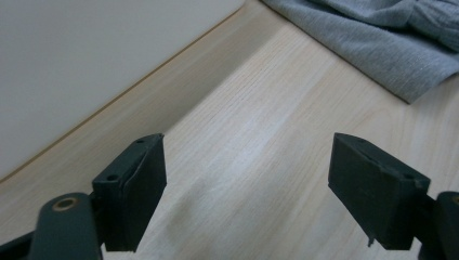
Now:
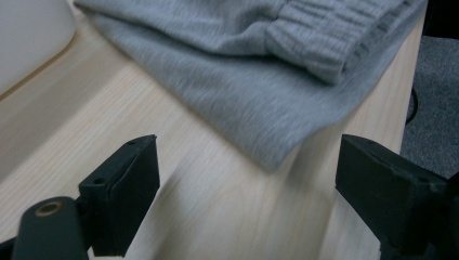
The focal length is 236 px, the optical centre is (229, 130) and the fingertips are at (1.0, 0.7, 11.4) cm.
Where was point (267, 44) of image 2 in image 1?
[412, 17]
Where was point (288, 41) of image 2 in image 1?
[434, 14]
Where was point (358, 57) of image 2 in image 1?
out of view
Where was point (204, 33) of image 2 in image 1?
[355, 5]
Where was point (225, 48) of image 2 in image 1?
[375, 17]
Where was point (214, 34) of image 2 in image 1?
[362, 7]
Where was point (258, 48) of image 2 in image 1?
[403, 19]
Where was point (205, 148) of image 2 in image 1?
[356, 84]
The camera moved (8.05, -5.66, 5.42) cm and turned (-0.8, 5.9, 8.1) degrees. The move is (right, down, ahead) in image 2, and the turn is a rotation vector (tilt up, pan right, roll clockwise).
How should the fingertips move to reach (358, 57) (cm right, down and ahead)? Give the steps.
In image 1: out of view, so can't triangulate
Depth ~ 14.7 cm
Right of the camera = (x - centre x) * depth / focal length = (358 - 229) * 14.7 / 236 = 8.0 cm
Down from the camera = (y - centre y) * depth / focal length = (57 - 130) * 14.7 / 236 = -4.5 cm
Offset = (right, down, depth) - fingertips = (8.0, -4.5, 14.7) - (1.0, 0.7, 11.4) = (7.0, -5.2, 3.3) cm
Between the fingers? no
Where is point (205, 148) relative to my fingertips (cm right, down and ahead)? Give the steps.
In image 1: (356, 84)
Lens distortion: small
Corrected for the turn = (356, 84) rotated by (0.8, -5.9, -8.1) degrees = (319, 68)
Disparity in x = 319 - 205 = 114 px
Pixels from centre = 319 - 229 = 90 px
Depth = (focal length * move right - pixels from centre * move ahead) / disparity = (236 * 8.05 - 90 * 5.42) / 114 = (1899.8 - 487.8) / 114 = 1412 / 114 = 12.4 cm
Right of the camera = (x - centre x) * depth / focal length = (205 - 229) * 12.4 / 236 = -1.3 cm
Down from the camera = (y - centre y) * depth / focal length = (148 - 130) * 12.4 / 236 = 0.9 cm
Offset = (right, down, depth) - fingertips = (-1.3, 0.9, 12.4) - (1.0, 0.7, 11.4) = (-2.3, 0.2, 1.0) cm
Between the fingers? maybe
